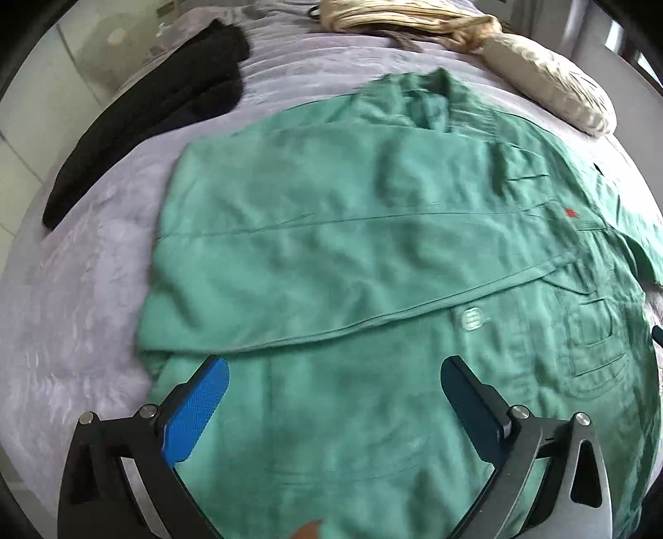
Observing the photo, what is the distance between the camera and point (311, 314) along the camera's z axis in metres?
0.17

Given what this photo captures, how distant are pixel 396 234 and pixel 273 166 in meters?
0.12

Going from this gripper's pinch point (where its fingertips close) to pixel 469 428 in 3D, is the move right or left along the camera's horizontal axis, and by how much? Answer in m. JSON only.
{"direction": "right", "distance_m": 0.050}

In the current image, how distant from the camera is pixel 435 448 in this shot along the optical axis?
131 mm

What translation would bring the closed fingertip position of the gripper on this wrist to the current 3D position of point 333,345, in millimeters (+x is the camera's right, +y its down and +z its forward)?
(1, 6, 29)

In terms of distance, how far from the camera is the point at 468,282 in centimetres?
17.5

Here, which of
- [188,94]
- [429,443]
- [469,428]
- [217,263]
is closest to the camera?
[469,428]

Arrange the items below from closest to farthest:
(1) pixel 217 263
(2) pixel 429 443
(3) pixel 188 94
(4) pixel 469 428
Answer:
(4) pixel 469 428, (2) pixel 429 443, (1) pixel 217 263, (3) pixel 188 94

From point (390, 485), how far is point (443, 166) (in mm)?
253

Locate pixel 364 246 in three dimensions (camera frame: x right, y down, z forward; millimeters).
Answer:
(23, -25, 185)

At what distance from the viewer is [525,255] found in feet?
0.60

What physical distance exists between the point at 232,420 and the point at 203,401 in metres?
0.08

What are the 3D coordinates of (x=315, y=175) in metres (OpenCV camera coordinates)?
(-0.015, -0.090, 0.206)

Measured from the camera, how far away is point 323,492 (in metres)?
0.12

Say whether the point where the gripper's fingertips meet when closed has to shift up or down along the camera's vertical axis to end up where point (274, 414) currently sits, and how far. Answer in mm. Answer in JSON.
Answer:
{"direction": "down", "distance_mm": 49}

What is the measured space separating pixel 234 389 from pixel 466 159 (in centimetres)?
27.5

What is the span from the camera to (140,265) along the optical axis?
0.636 ft

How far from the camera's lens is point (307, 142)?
220 millimetres

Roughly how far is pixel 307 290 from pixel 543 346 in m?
0.19

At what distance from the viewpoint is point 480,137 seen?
0.709 feet

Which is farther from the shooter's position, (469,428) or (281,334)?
(281,334)

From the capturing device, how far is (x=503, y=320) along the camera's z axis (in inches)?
6.42

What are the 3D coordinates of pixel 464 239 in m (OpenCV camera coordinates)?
(0.108, -0.034, 0.188)

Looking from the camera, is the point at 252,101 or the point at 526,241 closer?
the point at 526,241

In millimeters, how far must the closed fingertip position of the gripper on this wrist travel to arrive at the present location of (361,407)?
48

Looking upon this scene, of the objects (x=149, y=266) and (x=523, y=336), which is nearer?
(x=523, y=336)

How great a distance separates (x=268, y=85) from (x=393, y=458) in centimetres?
47.1
